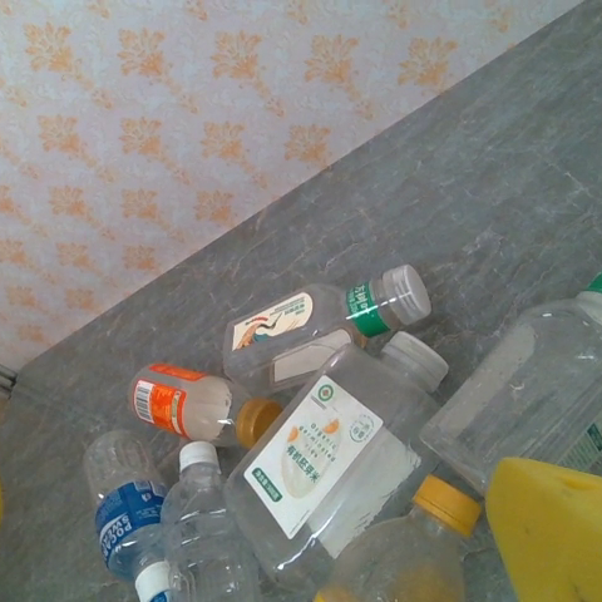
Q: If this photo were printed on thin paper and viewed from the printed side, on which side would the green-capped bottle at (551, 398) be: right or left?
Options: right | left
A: right
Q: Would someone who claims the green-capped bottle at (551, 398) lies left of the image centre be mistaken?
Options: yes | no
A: yes
